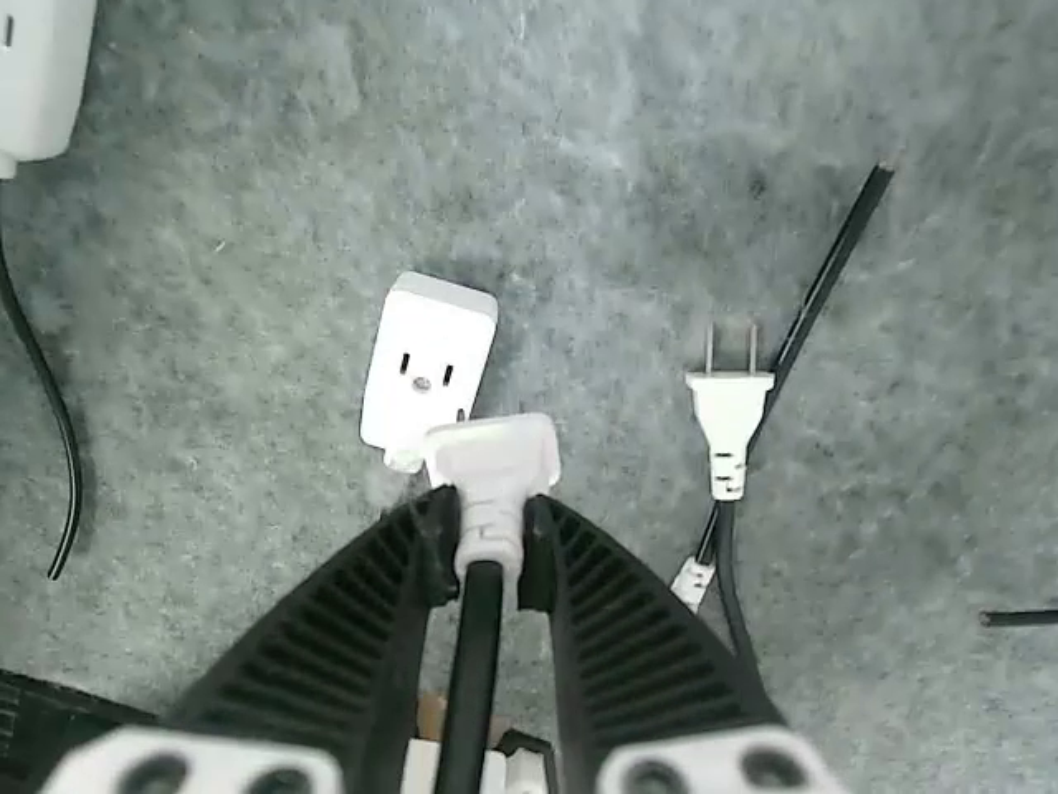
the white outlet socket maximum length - 5.9 centimetres
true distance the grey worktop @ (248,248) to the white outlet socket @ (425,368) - 6.2 centimetres
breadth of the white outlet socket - 3.0 centimetres
